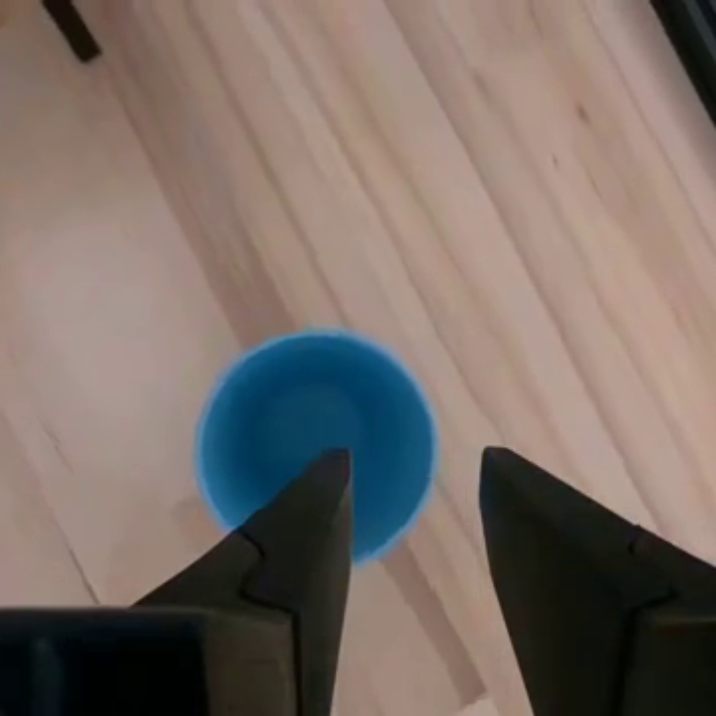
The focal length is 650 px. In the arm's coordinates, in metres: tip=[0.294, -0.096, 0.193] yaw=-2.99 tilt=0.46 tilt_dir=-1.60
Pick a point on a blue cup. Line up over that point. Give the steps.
Blue cup: at (319, 394)
Spot straight below the gripper: (348, 437)
Offset right in the image ≈ -0.015 m
Offset up in the image ≈ 0.021 m
Image right, in the arm's axes = (cos(yaw), sin(yaw)) = (cos(-2.99), sin(-2.99)) = (-0.989, -0.151)
Image up, in the arm's axes = (-sin(yaw), cos(yaw)) = (0.151, -0.989)
Move = offset right * image right + offset up * image up = -0.015 * (-0.989, -0.151) + 0.021 * (0.151, -0.989) = (0.018, -0.019) m
New position = tip + move = (0.294, -0.096) + (0.018, -0.019) = (0.312, -0.115) m
Length of the move = sqrt(0.018^2 + (-0.019)^2) = 0.026 m
Lined up before moving (within 0.02 m)? 0.026 >= 0.02, so no
